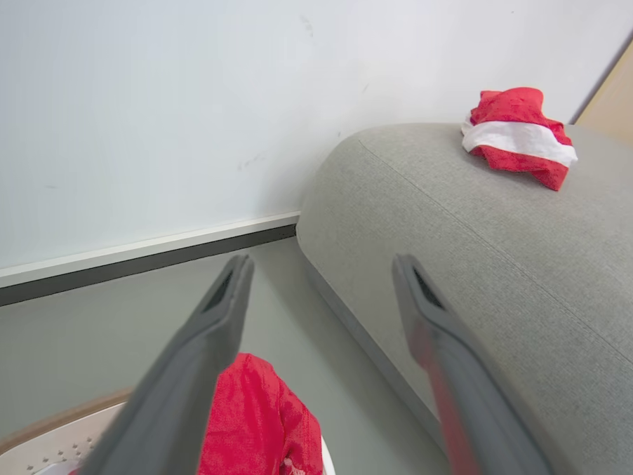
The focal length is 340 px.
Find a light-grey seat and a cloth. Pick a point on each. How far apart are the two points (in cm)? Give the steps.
Light-grey seat: at (585, 272), depth ≈ 35.6 cm
Cloth: at (523, 144), depth ≈ 44.1 cm
Difference in the image plane ≈ 16.0 cm
Depth difference = 44.1 - 35.6 = 8.5 cm
Distance = √(difference in the image plane² + depth difference²) = √(16.0² + 8.5²) = 18.1 cm
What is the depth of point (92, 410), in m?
0.311
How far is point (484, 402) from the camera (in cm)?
6.1
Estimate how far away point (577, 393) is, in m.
0.319
